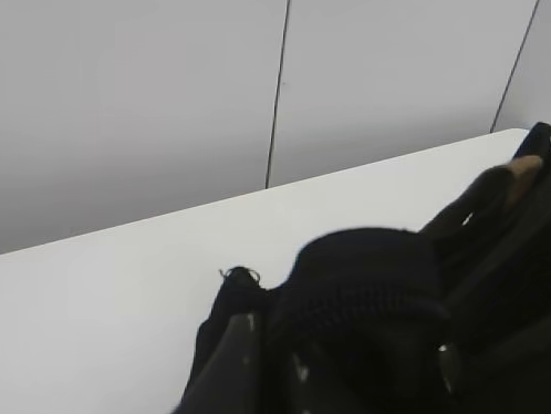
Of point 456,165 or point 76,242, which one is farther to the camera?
point 456,165

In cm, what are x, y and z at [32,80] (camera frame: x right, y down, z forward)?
(-22.4, -11.7, 50.0)

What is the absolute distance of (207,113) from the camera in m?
0.635

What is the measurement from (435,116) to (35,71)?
2.117 feet

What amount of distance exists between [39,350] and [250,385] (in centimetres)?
34.8

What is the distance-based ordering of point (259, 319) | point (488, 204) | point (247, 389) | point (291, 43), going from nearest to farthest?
point (247, 389), point (259, 319), point (488, 204), point (291, 43)

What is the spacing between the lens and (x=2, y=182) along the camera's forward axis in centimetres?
53.4

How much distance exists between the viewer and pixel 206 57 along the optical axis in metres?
0.594

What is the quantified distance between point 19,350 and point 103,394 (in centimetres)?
7.4

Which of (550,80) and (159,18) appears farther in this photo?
(550,80)

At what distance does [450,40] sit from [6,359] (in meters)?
0.735

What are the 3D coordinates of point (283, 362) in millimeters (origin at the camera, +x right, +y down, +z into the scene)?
(1, 27, 96)

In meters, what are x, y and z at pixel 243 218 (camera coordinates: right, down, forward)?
(-0.032, 0.012, 0.551)

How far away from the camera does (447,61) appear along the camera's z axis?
0.857 m

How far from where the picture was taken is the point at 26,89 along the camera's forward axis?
1.641 ft

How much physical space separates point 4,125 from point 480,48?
0.717m

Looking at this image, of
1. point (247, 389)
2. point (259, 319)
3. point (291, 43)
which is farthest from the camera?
point (291, 43)

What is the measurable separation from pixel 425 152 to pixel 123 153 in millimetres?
390

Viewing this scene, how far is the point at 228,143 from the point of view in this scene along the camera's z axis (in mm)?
676

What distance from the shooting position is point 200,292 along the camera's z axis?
0.454m

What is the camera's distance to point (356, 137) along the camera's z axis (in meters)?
0.831

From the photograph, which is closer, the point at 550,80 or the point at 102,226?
the point at 102,226

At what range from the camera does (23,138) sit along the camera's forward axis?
524mm
